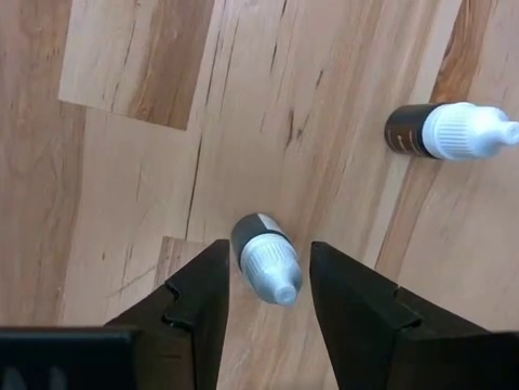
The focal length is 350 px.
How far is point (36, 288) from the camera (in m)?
0.132
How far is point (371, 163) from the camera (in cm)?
14.2
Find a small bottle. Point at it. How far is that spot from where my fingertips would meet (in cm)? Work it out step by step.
Where the fingertips would meet: pixel (277, 259), depth ≈ 11.0 cm
Small bottle: pixel (456, 130), depth ≈ 10.2 cm
Ahead = object depth - fingertip depth = 10.2 - 11.0 = -0.8 cm
Right of the fingertips ≈ 5.2 cm
Down from the fingertips ≈ -3.9 cm
Distance = sqrt(ahead^2 + right^2 + down^2) = sqrt((-0.8)^2 + 5.2^2 + (-3.9)^2) = 6.5 cm
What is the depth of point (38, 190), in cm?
12.5
